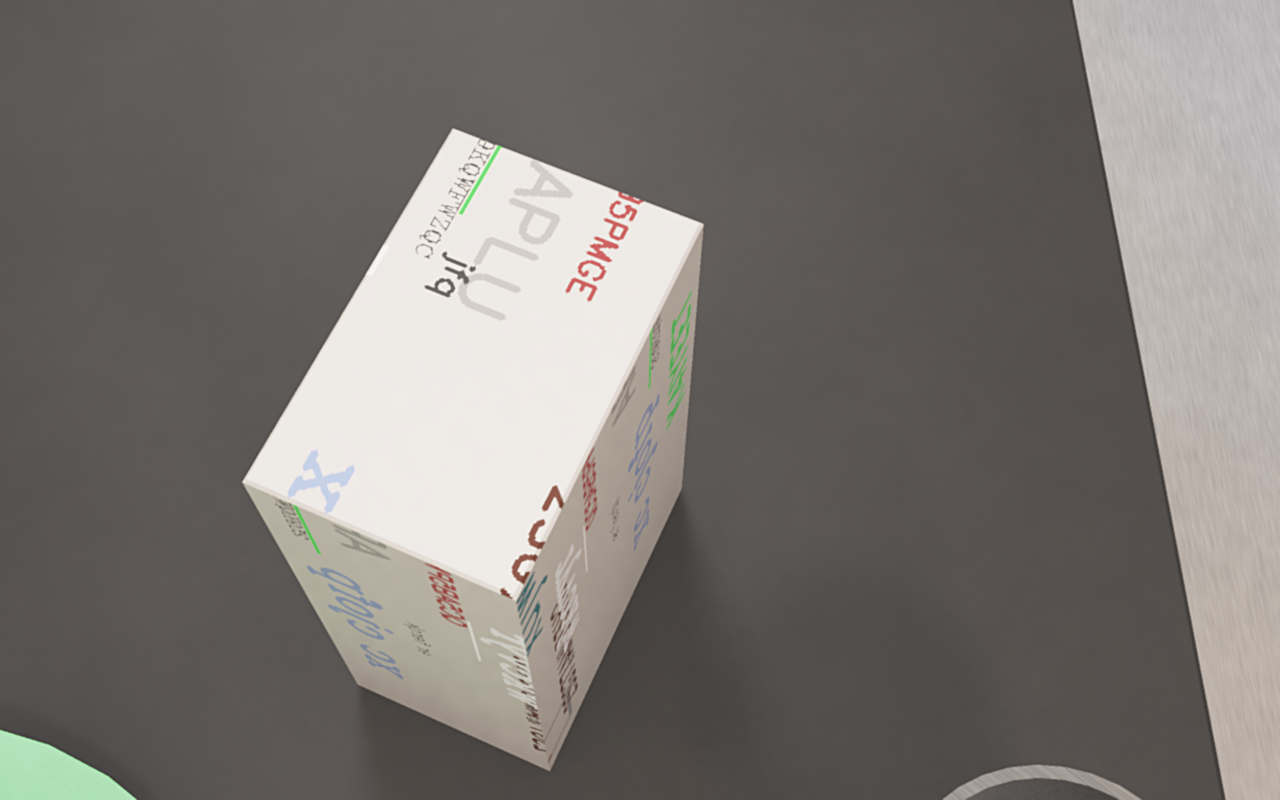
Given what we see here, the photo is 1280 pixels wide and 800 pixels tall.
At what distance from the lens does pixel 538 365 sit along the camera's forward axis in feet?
1.119

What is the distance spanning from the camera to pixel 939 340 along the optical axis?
0.523 metres

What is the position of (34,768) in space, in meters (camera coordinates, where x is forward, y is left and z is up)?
(0.446, 0.169, -0.103)

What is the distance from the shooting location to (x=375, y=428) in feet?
1.097

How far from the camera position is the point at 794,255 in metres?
0.536

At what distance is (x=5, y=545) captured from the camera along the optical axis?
1.608 feet

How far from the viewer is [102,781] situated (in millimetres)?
444

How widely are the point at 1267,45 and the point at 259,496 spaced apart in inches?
49.52

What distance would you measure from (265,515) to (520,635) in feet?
0.200

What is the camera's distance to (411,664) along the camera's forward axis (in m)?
0.415

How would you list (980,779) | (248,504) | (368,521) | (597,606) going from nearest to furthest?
(368,521) < (980,779) < (597,606) < (248,504)

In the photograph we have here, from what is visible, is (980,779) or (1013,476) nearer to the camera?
(980,779)

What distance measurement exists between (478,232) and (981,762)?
22.5cm

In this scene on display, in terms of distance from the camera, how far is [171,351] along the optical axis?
1.703ft

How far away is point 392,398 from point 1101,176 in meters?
0.310

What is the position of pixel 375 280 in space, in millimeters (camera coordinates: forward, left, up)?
(349, 58, 26)

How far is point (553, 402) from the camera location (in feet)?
1.106

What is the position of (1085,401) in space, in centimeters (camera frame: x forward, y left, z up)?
(51.4, -14.3, 0.0)

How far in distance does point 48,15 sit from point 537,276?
1.039 feet

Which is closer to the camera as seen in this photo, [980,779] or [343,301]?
[980,779]

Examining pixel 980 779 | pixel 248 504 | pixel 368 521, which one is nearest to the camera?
pixel 368 521

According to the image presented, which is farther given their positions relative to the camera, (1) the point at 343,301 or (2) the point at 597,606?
(1) the point at 343,301

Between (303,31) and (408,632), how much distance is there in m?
0.276
